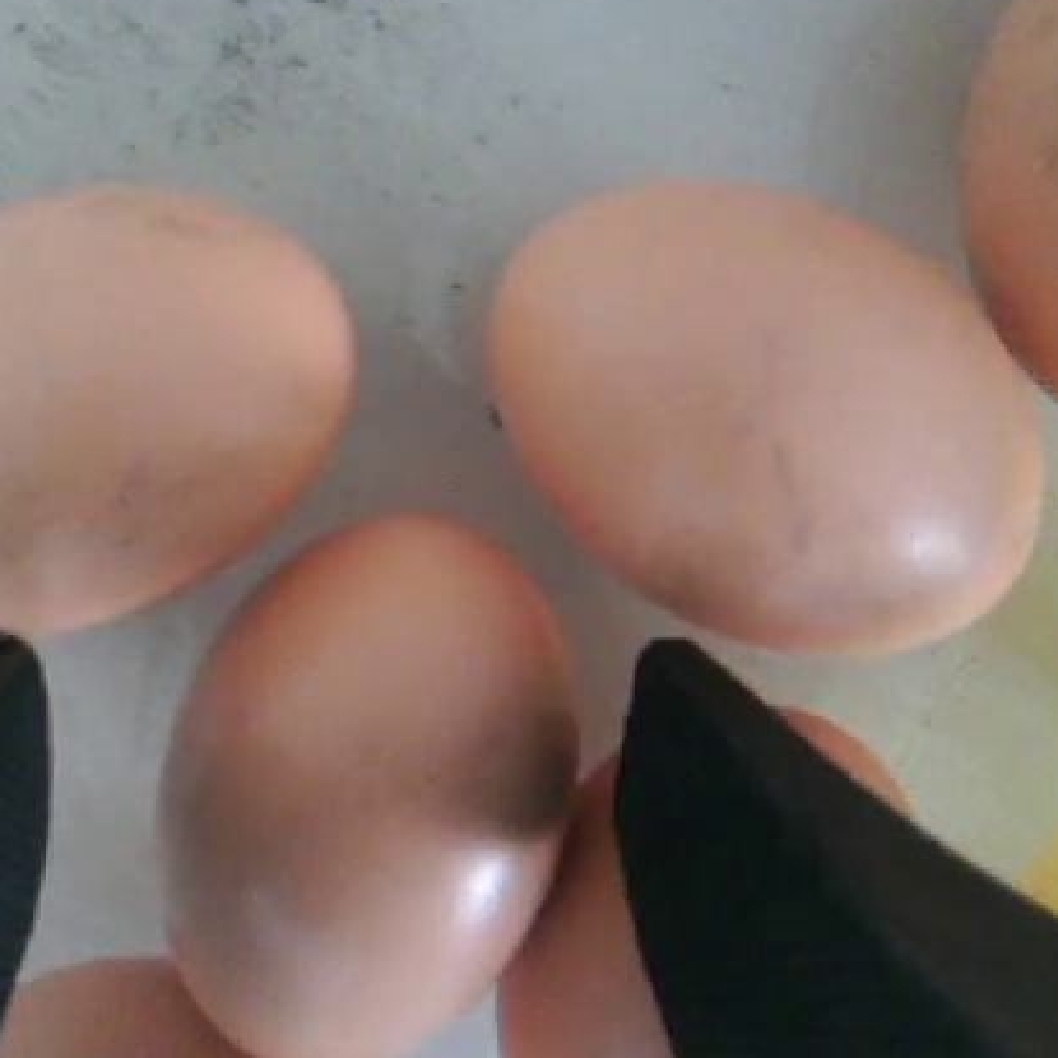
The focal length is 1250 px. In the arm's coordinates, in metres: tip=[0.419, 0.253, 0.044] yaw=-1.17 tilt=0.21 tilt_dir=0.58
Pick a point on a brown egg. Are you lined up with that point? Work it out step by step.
Brown egg: at (368, 781)
Where the gripper would land: (349, 732)
Offset right in the picture: about 0.001 m
Offset up in the picture: about -0.003 m
Picture right, in the arm's axes = (cos(yaw), sin(yaw)) = (cos(-1.17), sin(-1.17)) = (0.390, -0.921)
Picture up, in the arm's axes = (-sin(yaw), cos(yaw)) = (0.921, 0.390)
Move = offset right * picture right + offset up * picture up = 0.001 * (0.390, -0.921) + (-0.003) * (0.921, 0.390) = (-0.002, -0.002) m
Goal = tip + move = (0.419, 0.253) + (-0.002, -0.002) = (0.417, 0.251) m
Distance to move = sqrt((-0.002)^2 + (-0.002)^2) = 0.003 m
Lined up (within 0.02 m)? 0.003 < 0.02, so yes
